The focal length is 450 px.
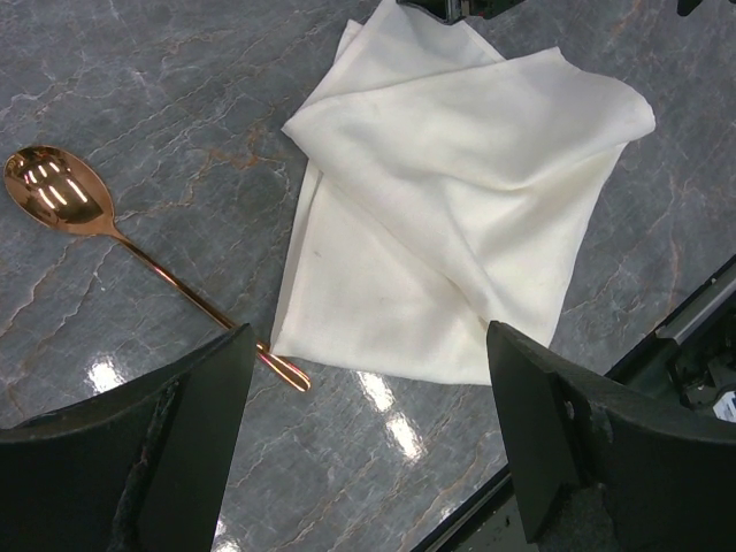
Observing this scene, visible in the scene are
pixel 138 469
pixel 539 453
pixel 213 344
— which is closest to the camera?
pixel 138 469

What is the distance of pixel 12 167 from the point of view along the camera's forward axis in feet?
0.74

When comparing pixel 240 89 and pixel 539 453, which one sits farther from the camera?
pixel 240 89

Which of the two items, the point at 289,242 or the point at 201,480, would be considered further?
the point at 289,242

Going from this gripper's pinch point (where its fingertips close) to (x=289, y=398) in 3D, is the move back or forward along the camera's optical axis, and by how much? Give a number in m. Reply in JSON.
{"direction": "forward", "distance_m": 0.149}

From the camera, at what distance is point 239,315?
29.0cm

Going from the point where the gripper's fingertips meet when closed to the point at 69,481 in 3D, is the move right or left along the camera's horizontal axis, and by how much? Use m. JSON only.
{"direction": "left", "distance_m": 0.039}

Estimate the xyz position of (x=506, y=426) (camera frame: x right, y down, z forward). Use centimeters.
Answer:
(3.7, 4.2, 12.7)

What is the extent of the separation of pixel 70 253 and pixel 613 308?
0.43m

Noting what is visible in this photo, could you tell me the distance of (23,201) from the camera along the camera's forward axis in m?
0.23

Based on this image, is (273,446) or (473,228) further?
(473,228)

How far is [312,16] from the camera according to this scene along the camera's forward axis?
1.050 feet

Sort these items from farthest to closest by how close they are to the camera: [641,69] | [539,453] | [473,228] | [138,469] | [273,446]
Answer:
[641,69] > [473,228] > [273,446] > [539,453] > [138,469]

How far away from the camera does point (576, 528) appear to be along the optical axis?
0.274 feet

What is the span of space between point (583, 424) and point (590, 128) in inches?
13.53

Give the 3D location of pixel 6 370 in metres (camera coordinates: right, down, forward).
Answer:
(-0.199, 0.051, 0.242)

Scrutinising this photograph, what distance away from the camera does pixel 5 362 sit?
0.24 m

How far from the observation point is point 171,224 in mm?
277

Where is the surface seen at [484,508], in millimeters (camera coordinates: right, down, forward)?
(87, 183, 354)

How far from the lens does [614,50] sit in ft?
1.44

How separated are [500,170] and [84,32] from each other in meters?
0.30

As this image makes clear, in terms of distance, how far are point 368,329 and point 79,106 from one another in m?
0.23

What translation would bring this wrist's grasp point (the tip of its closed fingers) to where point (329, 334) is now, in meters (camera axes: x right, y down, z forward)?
(-0.029, 0.020, 0.162)

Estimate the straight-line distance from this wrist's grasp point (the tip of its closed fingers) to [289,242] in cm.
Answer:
17.1

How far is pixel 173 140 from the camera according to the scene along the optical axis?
0.28 meters

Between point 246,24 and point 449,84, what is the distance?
15.8 centimetres

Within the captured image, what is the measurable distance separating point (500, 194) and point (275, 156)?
173 mm
